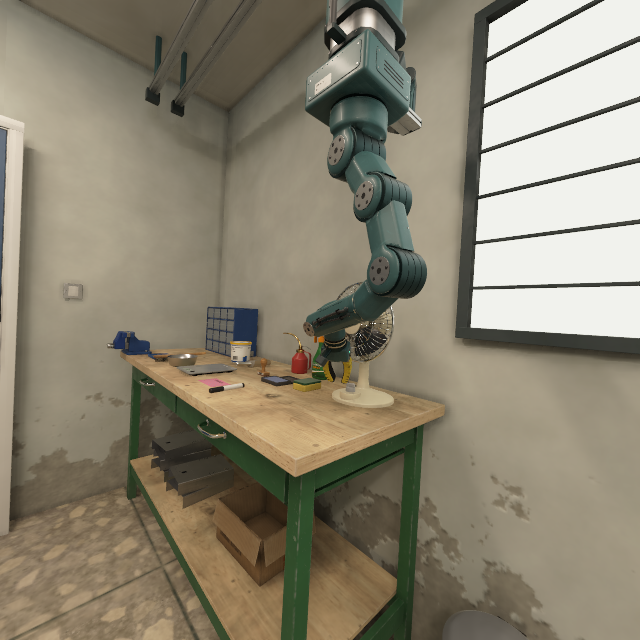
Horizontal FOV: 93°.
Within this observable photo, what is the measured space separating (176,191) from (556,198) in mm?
2146

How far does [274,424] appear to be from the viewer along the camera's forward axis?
760 mm

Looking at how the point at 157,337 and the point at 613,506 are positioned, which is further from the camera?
the point at 157,337

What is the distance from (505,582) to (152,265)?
230.4cm

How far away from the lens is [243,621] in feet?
2.986

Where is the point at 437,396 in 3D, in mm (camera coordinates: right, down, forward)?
(410, 267, 1052)

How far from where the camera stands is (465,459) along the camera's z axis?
97.8 centimetres

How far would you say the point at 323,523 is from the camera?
1.358 m

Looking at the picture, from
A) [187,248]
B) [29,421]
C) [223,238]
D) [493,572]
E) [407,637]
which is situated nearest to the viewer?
[493,572]

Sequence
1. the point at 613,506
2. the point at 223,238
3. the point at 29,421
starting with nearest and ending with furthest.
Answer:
1. the point at 613,506
2. the point at 29,421
3. the point at 223,238

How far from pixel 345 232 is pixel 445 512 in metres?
1.160

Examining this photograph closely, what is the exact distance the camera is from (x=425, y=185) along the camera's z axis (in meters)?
1.108

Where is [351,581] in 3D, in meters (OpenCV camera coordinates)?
(0.112, 0.926, 1.068)

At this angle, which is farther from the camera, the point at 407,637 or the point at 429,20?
the point at 429,20

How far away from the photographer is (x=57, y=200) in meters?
1.673

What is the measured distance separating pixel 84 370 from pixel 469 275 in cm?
209.6

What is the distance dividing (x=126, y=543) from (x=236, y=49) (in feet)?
8.978

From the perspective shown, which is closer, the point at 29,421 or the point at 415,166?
the point at 415,166

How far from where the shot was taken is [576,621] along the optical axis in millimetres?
769

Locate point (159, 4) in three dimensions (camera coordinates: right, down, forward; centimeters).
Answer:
(-80.8, -158.8, 151.8)

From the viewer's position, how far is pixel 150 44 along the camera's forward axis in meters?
1.753

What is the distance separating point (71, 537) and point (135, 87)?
258.4 cm

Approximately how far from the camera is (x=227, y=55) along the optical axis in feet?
5.906
